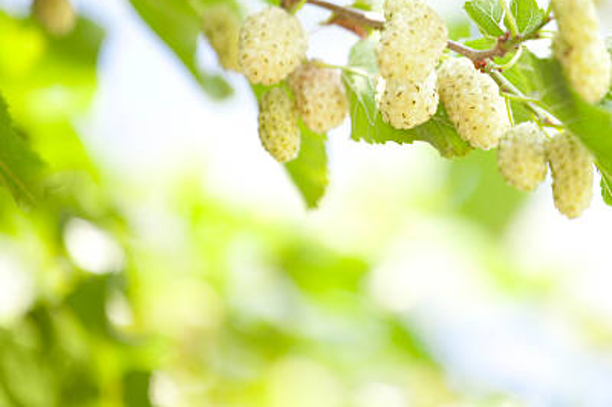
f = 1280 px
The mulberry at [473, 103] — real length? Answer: The object referred to as the mulberry at [473, 103] is roughly 2.1 centimeters long.
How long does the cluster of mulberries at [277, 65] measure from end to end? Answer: The real-world length of the cluster of mulberries at [277, 65] comes to approximately 3.5 centimeters.
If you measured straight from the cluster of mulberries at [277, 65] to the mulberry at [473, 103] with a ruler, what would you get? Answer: The straight-line distance between the cluster of mulberries at [277, 65] and the mulberry at [473, 103] is 4.5 centimeters.
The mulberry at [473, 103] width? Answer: The estimated width of the mulberry at [473, 103] is 1.2 centimeters.
